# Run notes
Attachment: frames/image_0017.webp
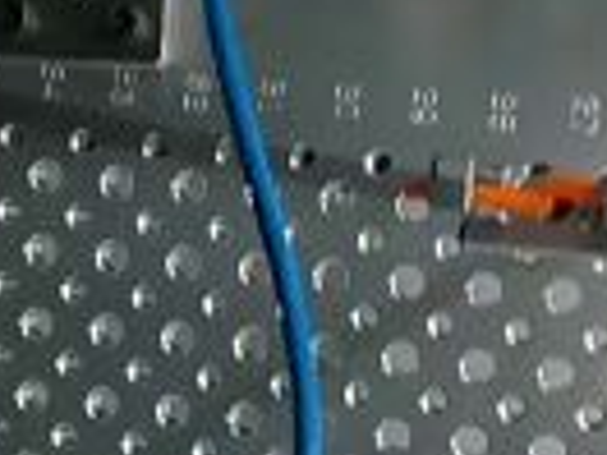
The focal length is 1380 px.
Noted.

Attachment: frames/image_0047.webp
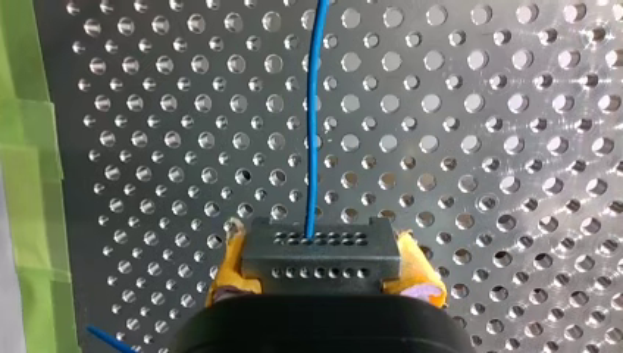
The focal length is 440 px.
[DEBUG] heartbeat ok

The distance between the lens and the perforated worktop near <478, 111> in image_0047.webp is 21.8 centimetres.
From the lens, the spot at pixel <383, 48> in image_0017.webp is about 35.7 centimetres away.
